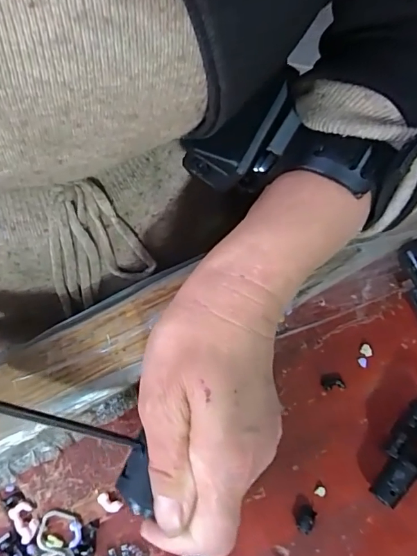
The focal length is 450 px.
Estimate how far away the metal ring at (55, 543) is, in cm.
22.1
